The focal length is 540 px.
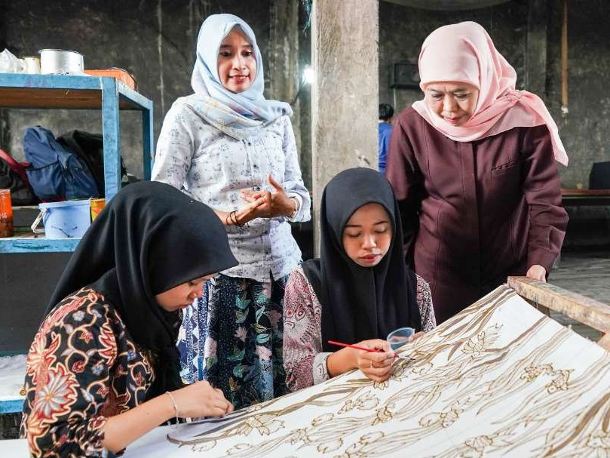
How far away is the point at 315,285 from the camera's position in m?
1.65

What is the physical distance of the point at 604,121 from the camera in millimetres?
9212

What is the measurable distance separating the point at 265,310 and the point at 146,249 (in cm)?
84

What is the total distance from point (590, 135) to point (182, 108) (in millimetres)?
9026

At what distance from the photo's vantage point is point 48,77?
6.66 feet

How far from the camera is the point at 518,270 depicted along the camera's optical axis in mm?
1906

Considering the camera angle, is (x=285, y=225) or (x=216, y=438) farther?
(x=285, y=225)

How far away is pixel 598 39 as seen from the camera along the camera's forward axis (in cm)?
916

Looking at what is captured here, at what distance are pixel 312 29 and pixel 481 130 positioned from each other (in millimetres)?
1226

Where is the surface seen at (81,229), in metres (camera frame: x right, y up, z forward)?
(-0.89, 0.00, 2.15)

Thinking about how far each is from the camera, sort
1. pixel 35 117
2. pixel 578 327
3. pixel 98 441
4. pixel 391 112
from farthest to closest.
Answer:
1. pixel 35 117
2. pixel 391 112
3. pixel 578 327
4. pixel 98 441

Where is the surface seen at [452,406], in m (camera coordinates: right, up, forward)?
(0.32, -0.39, 1.18)

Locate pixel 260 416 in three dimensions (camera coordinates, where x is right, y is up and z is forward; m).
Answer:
(-0.11, -0.45, 1.30)

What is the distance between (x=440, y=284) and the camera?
6.33ft

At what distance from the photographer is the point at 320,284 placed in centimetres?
165

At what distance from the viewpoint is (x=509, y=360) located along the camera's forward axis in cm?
124

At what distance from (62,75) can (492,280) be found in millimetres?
1749

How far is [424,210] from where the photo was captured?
1959 millimetres

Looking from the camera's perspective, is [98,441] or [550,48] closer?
[98,441]

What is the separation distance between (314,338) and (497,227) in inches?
30.5

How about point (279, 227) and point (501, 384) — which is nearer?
point (501, 384)

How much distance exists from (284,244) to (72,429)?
110 cm

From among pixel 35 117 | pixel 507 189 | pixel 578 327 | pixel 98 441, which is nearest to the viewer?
pixel 98 441
